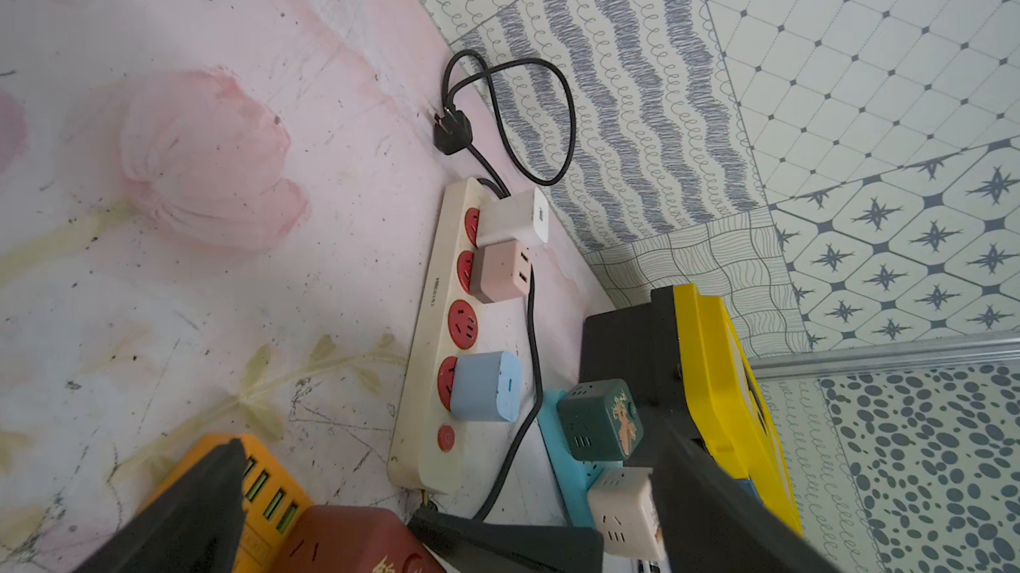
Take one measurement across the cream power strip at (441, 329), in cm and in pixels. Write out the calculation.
True span: about 23.9 cm
Edges: (422, 488), (460, 181)
Span in the image = sqrt((460 - 422)^2 + (488 - 181)^2) = 309 px
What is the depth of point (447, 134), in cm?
43.6
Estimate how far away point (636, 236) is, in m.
0.71
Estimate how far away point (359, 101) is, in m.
0.37
